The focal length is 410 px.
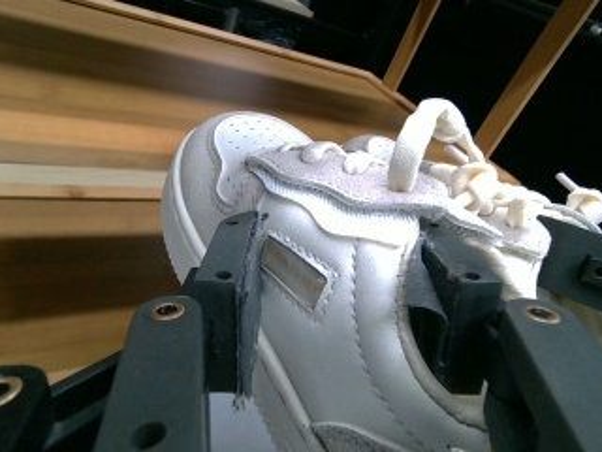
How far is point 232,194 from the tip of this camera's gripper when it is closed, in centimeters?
3.8

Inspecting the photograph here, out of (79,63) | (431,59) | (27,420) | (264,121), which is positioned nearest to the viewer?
(27,420)

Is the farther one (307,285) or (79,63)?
(79,63)

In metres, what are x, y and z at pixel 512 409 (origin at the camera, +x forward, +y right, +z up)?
(0.070, 0.036, -0.031)

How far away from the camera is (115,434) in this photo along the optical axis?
0.047 metres

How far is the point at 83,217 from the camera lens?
382 mm

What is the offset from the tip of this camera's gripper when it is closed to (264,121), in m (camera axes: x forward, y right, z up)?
(0.052, -0.022, 0.050)

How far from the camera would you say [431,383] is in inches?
3.23

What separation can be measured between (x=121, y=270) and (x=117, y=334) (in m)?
0.067

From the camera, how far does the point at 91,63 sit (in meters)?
0.239

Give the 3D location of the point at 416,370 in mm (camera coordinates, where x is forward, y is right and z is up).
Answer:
(83, 23, -29)

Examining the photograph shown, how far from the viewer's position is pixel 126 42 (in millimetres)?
273

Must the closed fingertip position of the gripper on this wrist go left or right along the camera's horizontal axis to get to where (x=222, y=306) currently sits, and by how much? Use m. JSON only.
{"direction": "left", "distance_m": 0.022}

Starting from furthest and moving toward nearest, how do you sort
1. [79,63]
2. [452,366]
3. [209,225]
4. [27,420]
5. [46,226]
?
[46,226], [79,63], [209,225], [452,366], [27,420]

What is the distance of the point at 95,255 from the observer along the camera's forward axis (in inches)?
13.85

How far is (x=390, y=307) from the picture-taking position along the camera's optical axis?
3.43 inches

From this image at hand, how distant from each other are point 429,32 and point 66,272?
1.337 m

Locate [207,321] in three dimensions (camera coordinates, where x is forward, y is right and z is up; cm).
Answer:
(7.5, -1.7, -1.8)

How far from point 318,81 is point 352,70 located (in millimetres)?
93

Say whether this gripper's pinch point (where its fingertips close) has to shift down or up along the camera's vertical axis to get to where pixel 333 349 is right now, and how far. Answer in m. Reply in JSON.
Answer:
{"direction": "down", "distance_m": 0.019}

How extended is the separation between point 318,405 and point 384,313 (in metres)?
0.025

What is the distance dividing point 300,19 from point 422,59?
42.3 cm

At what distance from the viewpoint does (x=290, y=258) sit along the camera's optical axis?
9.7 centimetres

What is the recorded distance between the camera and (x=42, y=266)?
1.058 feet

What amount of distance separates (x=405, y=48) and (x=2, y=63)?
352 millimetres

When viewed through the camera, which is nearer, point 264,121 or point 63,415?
point 63,415

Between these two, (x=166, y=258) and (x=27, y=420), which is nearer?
(x=27, y=420)
